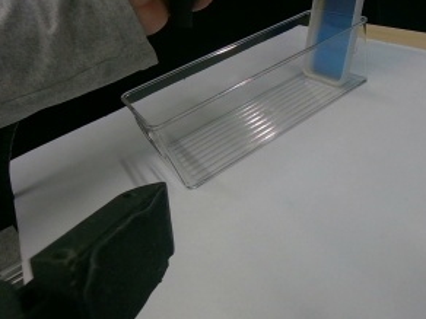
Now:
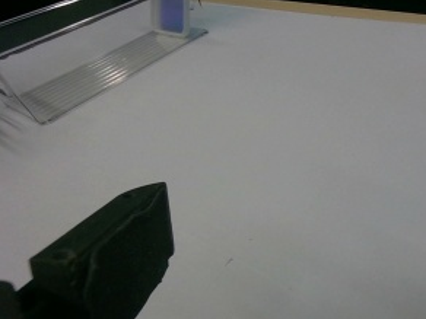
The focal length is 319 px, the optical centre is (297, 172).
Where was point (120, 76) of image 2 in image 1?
[270, 132]
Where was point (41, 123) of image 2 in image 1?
[187, 186]
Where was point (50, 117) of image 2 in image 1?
[196, 180]
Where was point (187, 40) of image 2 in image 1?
[343, 90]
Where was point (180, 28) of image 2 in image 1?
[338, 75]
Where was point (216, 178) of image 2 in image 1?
out of view
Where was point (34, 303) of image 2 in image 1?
on the gripper
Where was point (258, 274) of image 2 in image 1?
out of view
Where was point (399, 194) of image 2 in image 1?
out of view
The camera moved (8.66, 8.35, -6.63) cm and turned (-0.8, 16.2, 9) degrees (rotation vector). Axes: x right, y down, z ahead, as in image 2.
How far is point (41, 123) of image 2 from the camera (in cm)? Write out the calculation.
In image 1: (187, 186)
Lens distortion: small
With the camera's turn undone = (187, 186) rotated by (0.8, -16.2, -9) degrees = (76, 211)
Shift in y = 211 − 123 = 88 px
Pixels from centre = 211 − 172 = 39 px
Depth = (focal length × move down − pixels from centre × move ahead) / shift = (319 × 8.35 − 39 × (-6.63)) / 88 = (2663.65 − (-258.57)) / 88 = 2922.22 / 88 = 33.2 cm
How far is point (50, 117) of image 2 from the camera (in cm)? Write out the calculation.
In image 1: (196, 180)
Lens distortion: small
With the camera's turn undone = (196, 180) rotated by (0.8, -16.2, -9) degrees = (87, 202)
Shift in y = 202 − 117 = 85 px
Pixels from centre = 202 − 172 = 30 px
Depth = (focal length × move down − pixels from centre × move ahead) / shift = (319 × 8.35 − 30 × (-6.63)) / 85 = (2663.65 − (-198.9)) / 85 = 2862.55 / 85 = 33.7 cm
